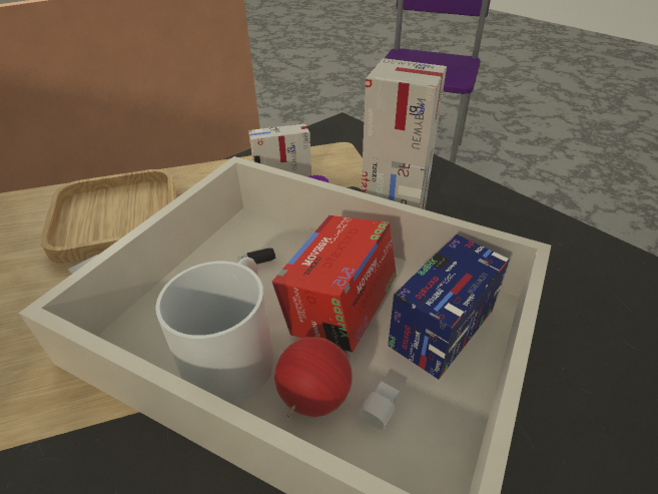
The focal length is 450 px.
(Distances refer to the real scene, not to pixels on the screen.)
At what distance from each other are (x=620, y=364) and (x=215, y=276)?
1.311 feet

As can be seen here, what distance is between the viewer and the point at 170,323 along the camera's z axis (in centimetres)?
39.4

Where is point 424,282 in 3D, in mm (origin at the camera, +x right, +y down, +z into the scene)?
(88, 32, 408)

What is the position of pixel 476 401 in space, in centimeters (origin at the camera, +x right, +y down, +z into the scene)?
(13.3, 13.9, 40.1)

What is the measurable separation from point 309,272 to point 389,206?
0.140 m

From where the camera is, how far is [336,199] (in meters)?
0.538

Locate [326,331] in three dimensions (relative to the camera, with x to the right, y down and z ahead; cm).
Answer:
(-0.1, 7.9, 42.5)

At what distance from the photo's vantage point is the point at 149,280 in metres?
0.508

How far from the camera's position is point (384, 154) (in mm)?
512

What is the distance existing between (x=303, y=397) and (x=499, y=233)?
10.36 inches

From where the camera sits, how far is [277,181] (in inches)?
22.32

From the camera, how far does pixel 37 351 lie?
458mm

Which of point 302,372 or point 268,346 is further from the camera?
point 268,346

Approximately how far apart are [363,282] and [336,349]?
0.248 feet

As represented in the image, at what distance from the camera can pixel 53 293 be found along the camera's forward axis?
41.3cm

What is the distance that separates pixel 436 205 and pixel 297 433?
1.233 ft

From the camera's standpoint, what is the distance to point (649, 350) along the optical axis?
0.441 meters

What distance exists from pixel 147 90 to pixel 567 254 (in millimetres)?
836

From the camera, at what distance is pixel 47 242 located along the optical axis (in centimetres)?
55.2
